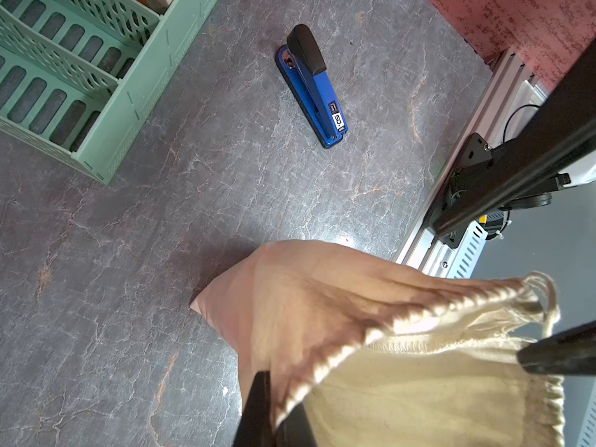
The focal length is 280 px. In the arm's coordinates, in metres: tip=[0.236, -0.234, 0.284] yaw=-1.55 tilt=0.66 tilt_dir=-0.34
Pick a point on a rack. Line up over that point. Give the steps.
Rack: at (53, 80)
Where the gripper would land: (219, 299)
Gap right in the picture ≈ -0.201 m
Gap up in the picture ≈ 0.245 m
Picture right, in the arm's axes = (cos(yaw), sin(yaw)) = (cos(-1.55), sin(-1.55)) = (0.021, -1.000)
Picture up, in the arm's axes = (-sin(yaw), cos(yaw)) = (1.000, 0.021)
Move = gap right × picture right + gap up × picture up = -0.201 × (0.021, -1.000) + 0.245 × (1.000, 0.021) = (0.241, 0.206) m
Target = tip + move = (0.236, -0.234) + (0.241, 0.206) = (0.477, -0.028) m
Distance to move = √(0.241² + 0.206²) = 0.317 m
Already lined up (within 0.02 m)? 0.317 ≥ 0.02, so no
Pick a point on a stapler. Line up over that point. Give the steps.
Stapler: at (313, 88)
Where the gripper would land: (219, 299)
Gap right in the picture ≈ 0.122 m
Gap up in the picture ≈ 0.269 m
Picture right, in the arm's axes = (cos(yaw), sin(yaw)) = (cos(-1.55), sin(-1.55)) = (0.021, -1.000)
Picture up, in the arm's axes = (-sin(yaw), cos(yaw)) = (1.000, 0.021)
Move = gap right × picture right + gap up × picture up = 0.122 × (0.021, -1.000) + 0.269 × (1.000, 0.021) = (0.272, -0.116) m
Target = tip + move = (0.236, -0.234) + (0.272, -0.116) = (0.508, -0.350) m
Distance to move = √(0.272² + (-0.116)²) = 0.296 m
Already lined up (within 0.02 m)? 0.296 ≥ 0.02, so no
